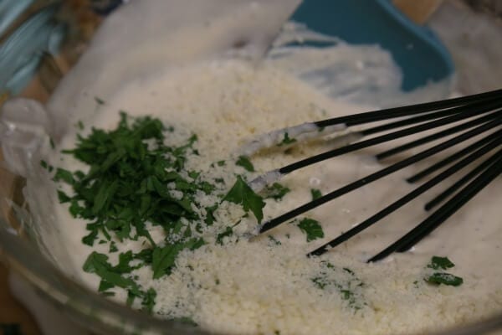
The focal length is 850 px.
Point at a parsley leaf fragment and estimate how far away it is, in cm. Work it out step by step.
Pixel: (246, 198)
Opposite edges: (233, 186), (263, 214)
Span in pixels = sqrt((263 - 233)**2 + (214 - 186)**2) = 41 px
Actual span ~ 1.6 cm
Depth = focal length * actual span / span in pixels = 850 * 1.6 / 41 = 33.2 cm
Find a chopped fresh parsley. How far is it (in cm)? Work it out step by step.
Pixel: (130, 180)
Opposite edges: (55, 180), (212, 185)
Span in pixels = sqrt((212 - 55)**2 + (185 - 180)**2) = 157 px
Actual span ~ 6.2 cm
Depth = focal length * actual span / span in pixels = 850 * 6.2 / 157 = 33.6 cm
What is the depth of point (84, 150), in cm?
35.9
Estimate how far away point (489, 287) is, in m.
0.31
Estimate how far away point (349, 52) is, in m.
0.40
